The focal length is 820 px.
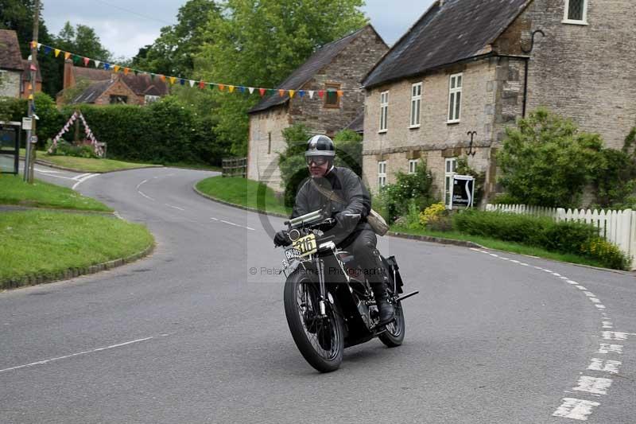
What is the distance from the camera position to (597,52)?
30625 millimetres

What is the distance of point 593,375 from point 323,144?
314 centimetres

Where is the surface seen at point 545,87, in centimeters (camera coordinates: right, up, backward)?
(831, 455, -2994)

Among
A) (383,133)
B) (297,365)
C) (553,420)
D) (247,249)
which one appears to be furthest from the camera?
(383,133)

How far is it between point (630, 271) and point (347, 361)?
14695 mm

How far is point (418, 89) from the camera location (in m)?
35.4

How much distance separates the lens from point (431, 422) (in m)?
5.52

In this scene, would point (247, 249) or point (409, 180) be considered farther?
point (409, 180)

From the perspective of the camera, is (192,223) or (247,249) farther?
(192,223)

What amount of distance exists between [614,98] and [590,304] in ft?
68.1

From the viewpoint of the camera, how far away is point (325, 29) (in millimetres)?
58750

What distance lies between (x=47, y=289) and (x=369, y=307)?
734 cm

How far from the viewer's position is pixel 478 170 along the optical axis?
29984 millimetres

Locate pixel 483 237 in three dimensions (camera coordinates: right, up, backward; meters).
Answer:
(5.33, -0.82, -26.38)

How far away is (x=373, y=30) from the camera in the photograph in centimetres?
5178

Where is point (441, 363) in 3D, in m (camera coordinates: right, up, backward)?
(1.13, -1.38, -7.52)

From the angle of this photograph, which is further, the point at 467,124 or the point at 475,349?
the point at 467,124

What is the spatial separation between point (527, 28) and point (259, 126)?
29.2 metres

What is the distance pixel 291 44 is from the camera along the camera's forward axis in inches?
2234

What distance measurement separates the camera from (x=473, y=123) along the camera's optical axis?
30.6 m

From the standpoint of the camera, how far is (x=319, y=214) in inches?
291

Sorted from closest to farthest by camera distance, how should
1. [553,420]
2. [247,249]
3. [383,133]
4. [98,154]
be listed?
1. [553,420]
2. [247,249]
3. [383,133]
4. [98,154]

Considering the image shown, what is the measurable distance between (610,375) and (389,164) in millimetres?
31344
